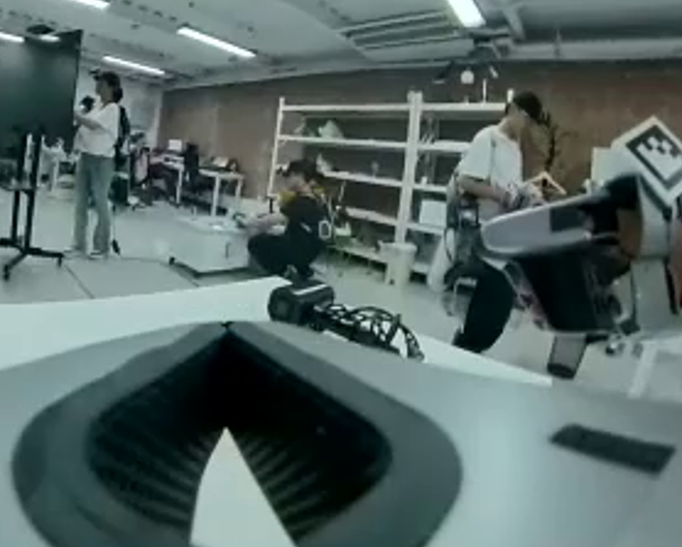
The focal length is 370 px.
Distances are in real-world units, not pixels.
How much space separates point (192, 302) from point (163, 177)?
500.9 cm

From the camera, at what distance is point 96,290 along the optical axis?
6.924 feet

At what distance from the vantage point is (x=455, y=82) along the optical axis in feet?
12.187

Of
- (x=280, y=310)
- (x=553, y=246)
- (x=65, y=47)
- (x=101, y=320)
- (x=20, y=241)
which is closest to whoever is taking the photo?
(x=553, y=246)

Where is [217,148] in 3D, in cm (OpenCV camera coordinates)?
(-179.2, -180.9, 501.6)

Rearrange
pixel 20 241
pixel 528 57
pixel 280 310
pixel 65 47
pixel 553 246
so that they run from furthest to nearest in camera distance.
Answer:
pixel 528 57 → pixel 20 241 → pixel 65 47 → pixel 280 310 → pixel 553 246

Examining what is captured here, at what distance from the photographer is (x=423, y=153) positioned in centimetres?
419.0

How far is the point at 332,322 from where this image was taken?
60.0cm

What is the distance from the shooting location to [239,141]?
4.965 metres

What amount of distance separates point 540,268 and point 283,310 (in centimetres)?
41.5

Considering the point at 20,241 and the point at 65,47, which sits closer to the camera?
the point at 65,47

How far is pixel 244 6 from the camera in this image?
3350 millimetres

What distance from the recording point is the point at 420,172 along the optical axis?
429.5cm

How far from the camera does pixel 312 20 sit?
3.343 meters

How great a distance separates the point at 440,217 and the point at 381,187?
0.838 metres

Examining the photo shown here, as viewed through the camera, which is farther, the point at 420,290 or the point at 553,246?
the point at 420,290

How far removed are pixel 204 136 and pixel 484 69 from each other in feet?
12.658

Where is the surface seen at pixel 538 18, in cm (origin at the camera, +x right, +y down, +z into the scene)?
(223.5, -236.8, 319.2)

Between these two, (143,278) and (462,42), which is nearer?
(143,278)

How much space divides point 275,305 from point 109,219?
8.991 ft

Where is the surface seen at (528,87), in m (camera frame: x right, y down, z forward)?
(2.123, -1.799, 3.622)

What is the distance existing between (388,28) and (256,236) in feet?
9.217

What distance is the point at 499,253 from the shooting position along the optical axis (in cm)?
28.9
